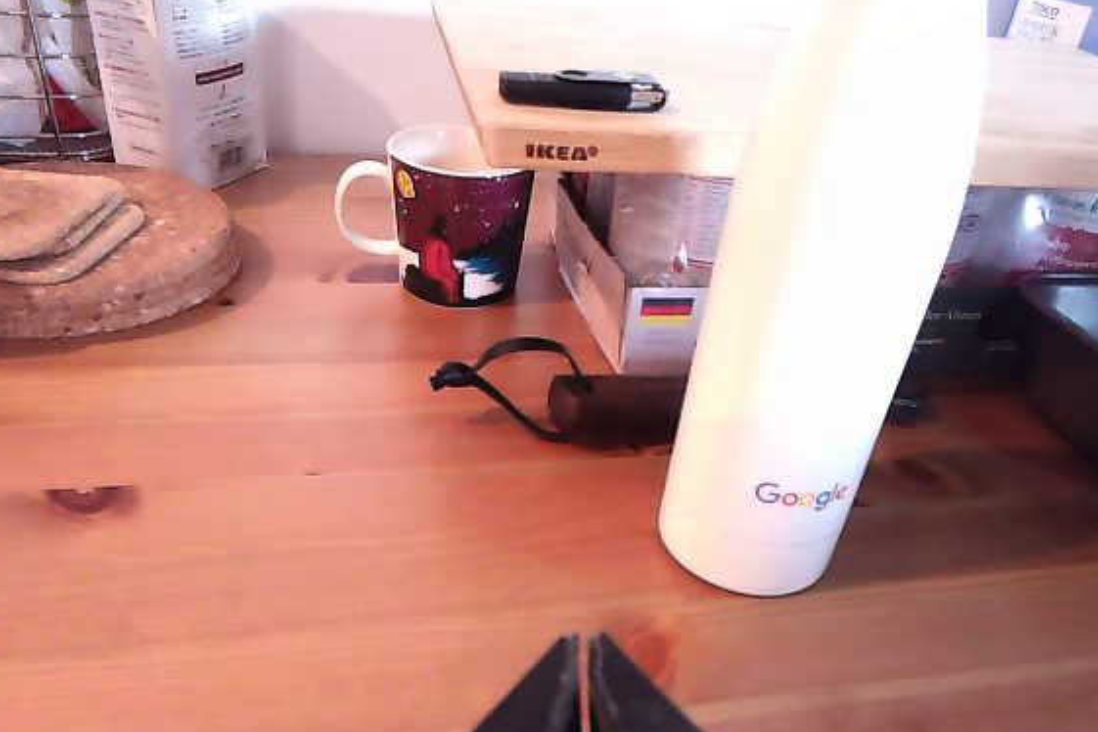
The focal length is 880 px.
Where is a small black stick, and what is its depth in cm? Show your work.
Location: (582, 89)
Endpoints: (499, 86), (665, 93)
Span in pixels = sqrt((665 - 499)**2 + (93 - 86)**2) = 166 px
Physical span ~ 7.0 cm
Distance = focal length * physical span / span in pixels = 880 * 7.0 / 166 = 37.1 cm
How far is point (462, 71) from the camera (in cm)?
39.7
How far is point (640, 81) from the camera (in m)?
0.370
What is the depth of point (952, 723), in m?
0.304
